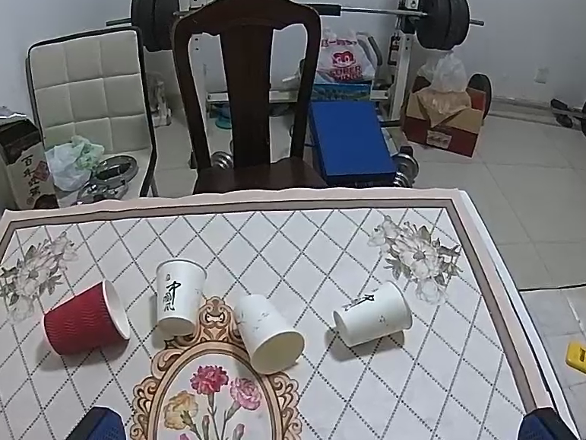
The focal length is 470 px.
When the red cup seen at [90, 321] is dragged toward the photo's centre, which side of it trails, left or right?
Left
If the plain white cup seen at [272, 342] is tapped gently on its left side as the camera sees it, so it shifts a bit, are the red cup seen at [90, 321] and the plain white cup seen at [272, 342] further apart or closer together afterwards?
Further apart
